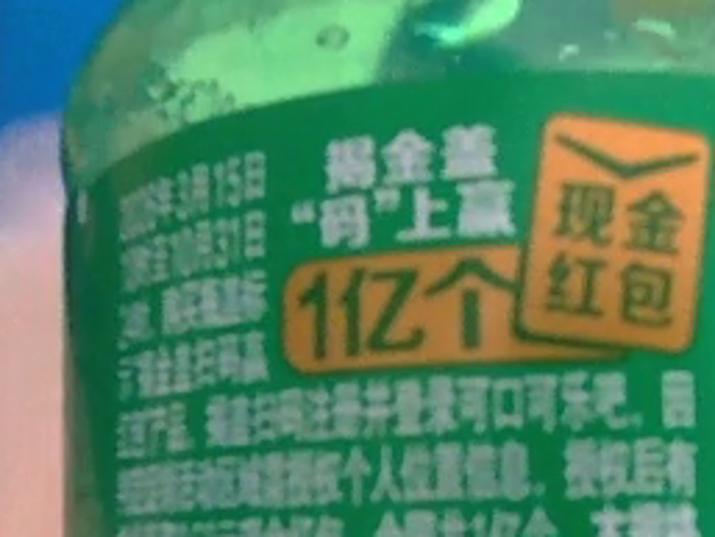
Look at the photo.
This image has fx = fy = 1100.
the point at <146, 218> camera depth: 6.9 cm
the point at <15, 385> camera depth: 26.6 cm
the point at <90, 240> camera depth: 7.4 cm
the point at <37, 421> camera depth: 28.2 cm
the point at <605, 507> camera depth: 5.2 cm
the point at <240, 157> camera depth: 6.4 cm
